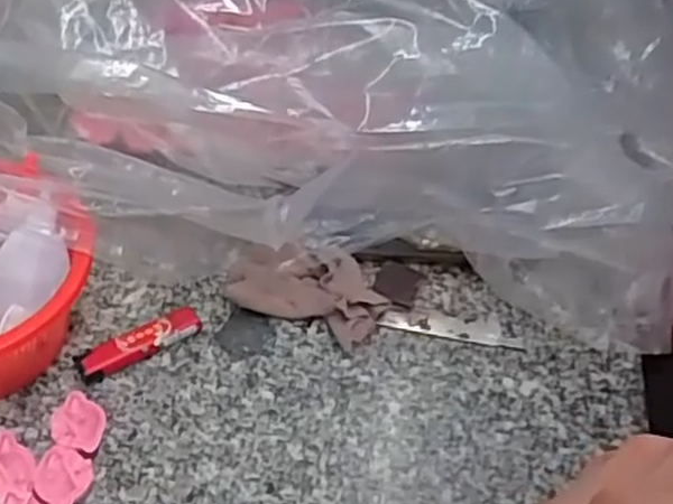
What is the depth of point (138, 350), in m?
0.47
